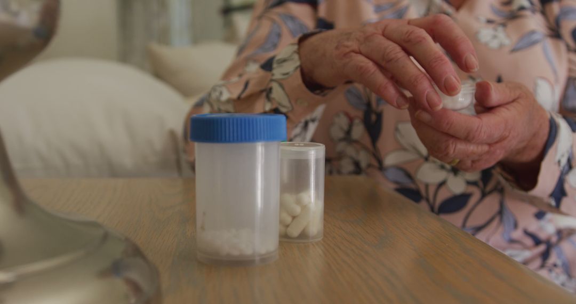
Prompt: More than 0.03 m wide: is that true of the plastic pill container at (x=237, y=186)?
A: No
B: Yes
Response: B

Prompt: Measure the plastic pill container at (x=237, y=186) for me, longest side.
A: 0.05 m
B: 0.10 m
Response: B

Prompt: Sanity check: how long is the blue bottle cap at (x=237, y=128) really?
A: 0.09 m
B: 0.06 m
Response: B

